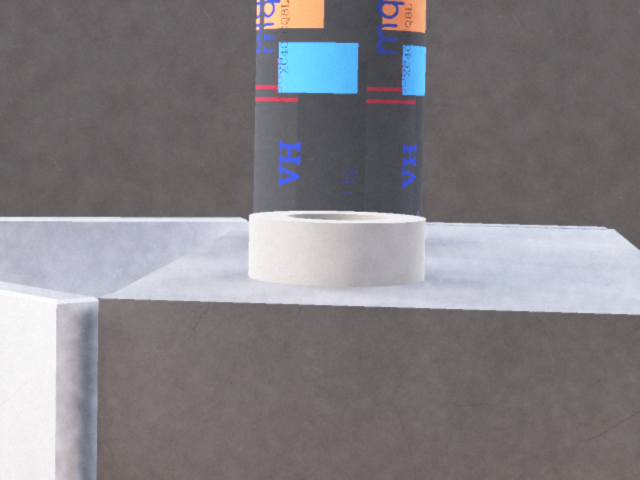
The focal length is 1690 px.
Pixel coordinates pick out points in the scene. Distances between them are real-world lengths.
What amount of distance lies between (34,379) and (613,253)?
26.1cm

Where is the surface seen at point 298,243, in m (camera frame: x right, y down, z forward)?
(-0.006, 0.001, 0.504)

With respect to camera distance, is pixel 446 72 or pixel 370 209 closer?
pixel 370 209

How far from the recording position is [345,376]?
452mm

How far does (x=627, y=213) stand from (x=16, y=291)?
3227mm

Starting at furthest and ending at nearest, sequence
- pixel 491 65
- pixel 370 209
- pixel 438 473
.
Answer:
pixel 491 65 → pixel 370 209 → pixel 438 473

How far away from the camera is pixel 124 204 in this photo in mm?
3733

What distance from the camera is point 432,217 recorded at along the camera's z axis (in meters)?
3.659

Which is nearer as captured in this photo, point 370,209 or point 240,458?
point 240,458

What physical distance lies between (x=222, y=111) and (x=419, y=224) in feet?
10.489

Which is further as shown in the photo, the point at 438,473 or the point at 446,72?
the point at 446,72

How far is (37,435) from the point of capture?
1.518ft

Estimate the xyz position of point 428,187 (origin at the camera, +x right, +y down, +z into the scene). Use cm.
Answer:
(23.5, -11.4, 365.5)

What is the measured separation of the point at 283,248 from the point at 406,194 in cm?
15.9

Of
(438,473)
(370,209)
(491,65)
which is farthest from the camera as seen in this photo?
(491,65)

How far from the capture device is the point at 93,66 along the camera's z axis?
12.193 feet

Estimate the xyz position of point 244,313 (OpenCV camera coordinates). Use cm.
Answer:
(-2.0, 2.0, 45.3)

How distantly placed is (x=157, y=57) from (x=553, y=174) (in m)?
0.900

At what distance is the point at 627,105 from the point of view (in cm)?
359.4

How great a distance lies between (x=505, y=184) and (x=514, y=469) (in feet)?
10.531

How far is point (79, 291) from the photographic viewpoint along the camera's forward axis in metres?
0.767

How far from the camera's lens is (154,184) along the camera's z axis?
372.2 cm

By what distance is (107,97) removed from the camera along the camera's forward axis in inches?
146.39
